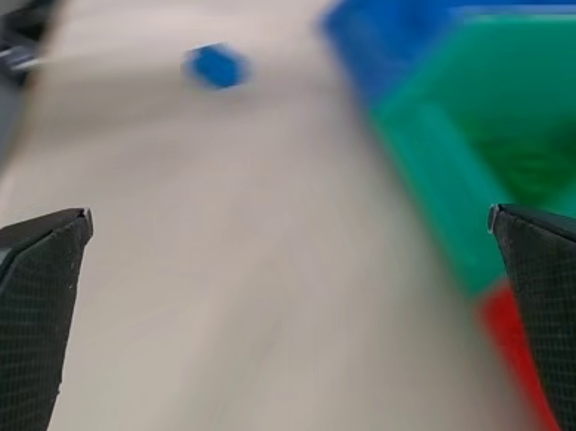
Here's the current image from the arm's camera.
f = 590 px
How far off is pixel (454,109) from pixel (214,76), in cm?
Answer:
15.0cm
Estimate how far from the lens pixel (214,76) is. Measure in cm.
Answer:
35.3cm
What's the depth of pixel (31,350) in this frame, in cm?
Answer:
7.5cm
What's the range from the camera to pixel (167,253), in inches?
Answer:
9.5in
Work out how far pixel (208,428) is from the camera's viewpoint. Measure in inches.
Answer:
7.1in
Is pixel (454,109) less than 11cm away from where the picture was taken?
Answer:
no
